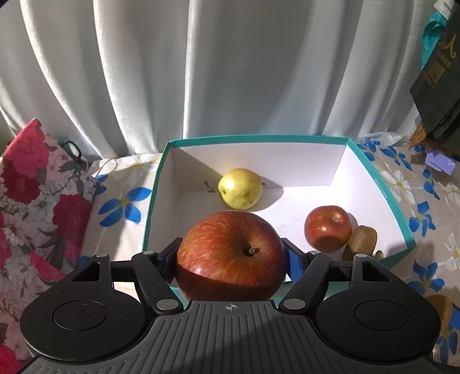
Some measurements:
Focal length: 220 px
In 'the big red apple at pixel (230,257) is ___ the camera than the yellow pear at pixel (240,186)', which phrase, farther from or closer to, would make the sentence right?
Closer to
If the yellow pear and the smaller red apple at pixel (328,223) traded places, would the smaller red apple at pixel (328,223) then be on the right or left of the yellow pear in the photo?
Left
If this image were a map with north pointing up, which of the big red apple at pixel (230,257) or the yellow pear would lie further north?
The yellow pear
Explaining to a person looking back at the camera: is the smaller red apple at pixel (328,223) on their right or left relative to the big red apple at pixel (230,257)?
Left
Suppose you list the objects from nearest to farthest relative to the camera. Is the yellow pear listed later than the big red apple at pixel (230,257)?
Yes
